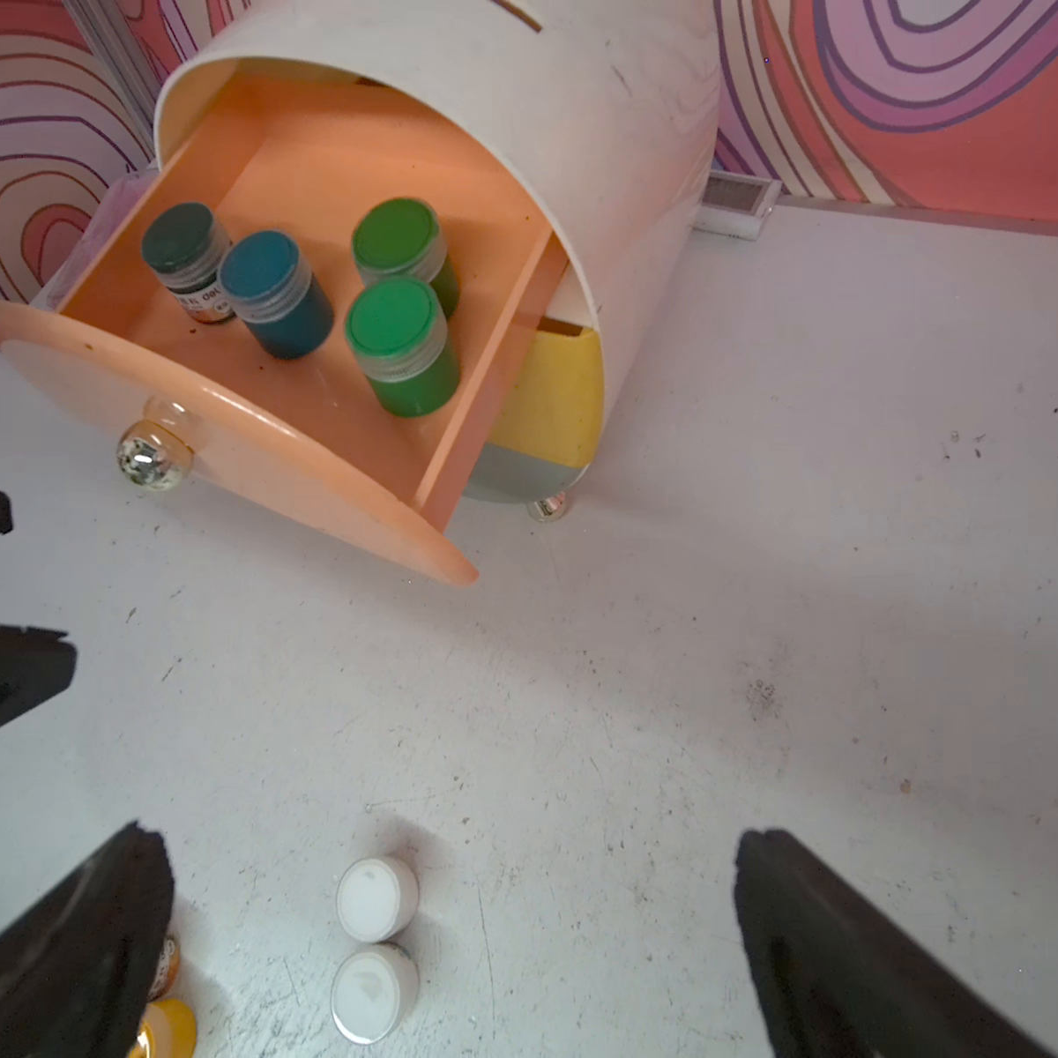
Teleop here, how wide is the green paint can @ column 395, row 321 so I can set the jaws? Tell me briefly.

To grasp the green paint can @ column 395, row 321, the gripper must open about 0.033 meters.

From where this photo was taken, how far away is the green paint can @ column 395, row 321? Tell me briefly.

The camera is separated from the green paint can @ column 395, row 321 by 0.204 meters.

